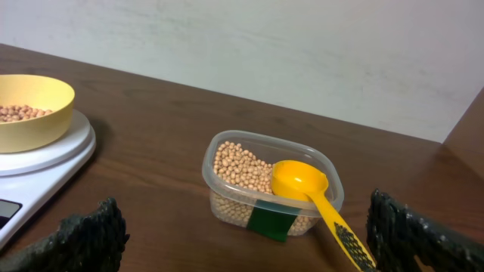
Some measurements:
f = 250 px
the bowl at (39, 91) offset from the gripper tips along pointing direction: 0.236 meters
L/R of the bowl at (39, 91) w.r.t. gripper: left
required lateral move for the yellow scoop at (299, 181): right
the scale at (38, 170) left-right offset from the fingertips: 0.222 meters to the left
tool tip to the scale at (38, 170) along axis: 0.153 meters
